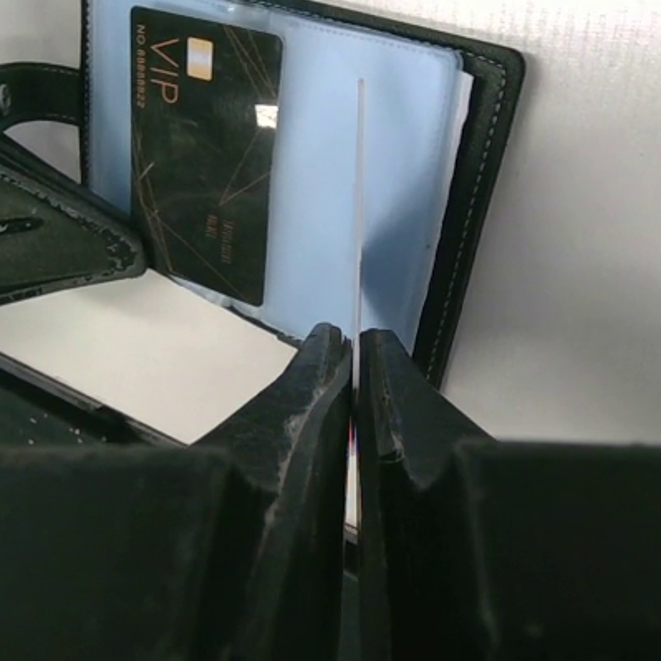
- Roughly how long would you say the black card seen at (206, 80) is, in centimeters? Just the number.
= 8
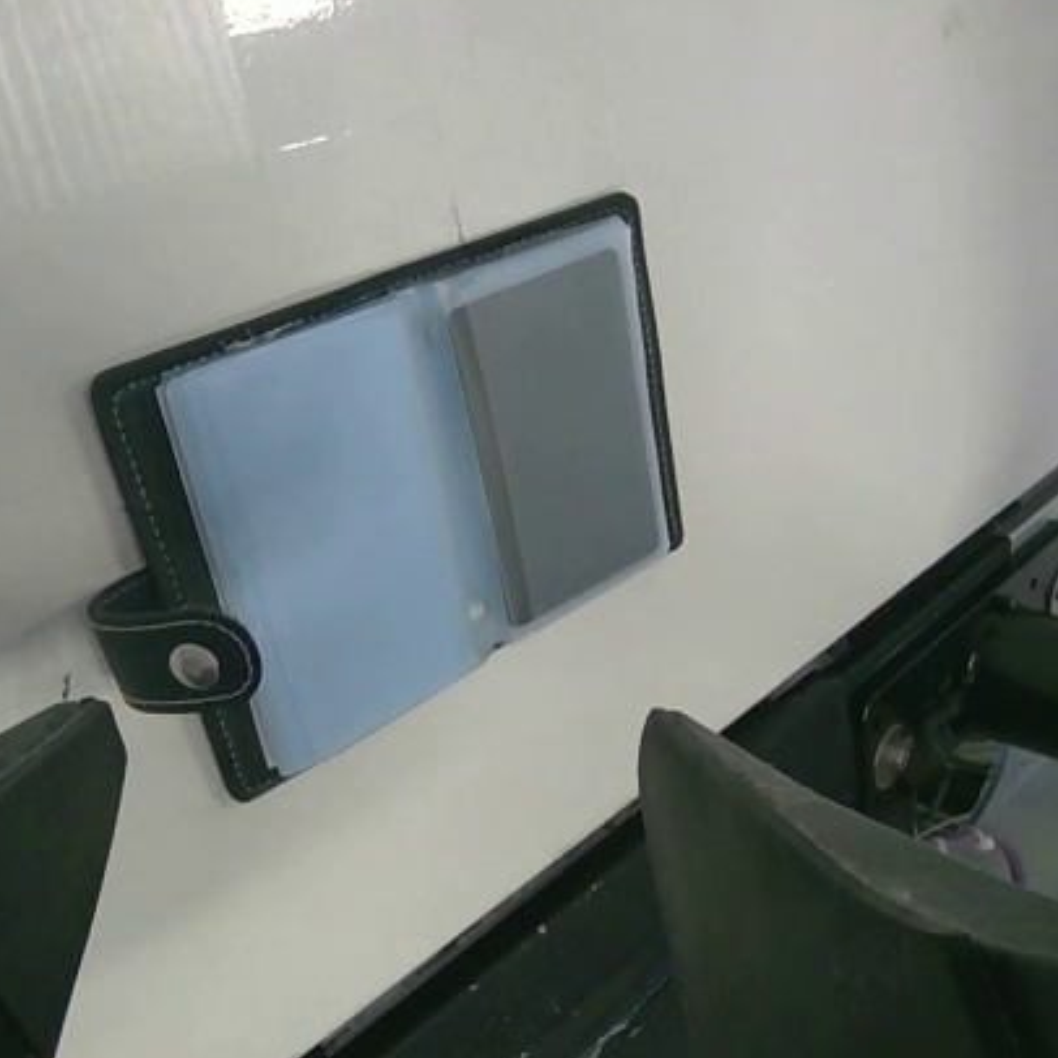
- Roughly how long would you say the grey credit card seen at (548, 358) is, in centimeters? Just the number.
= 8
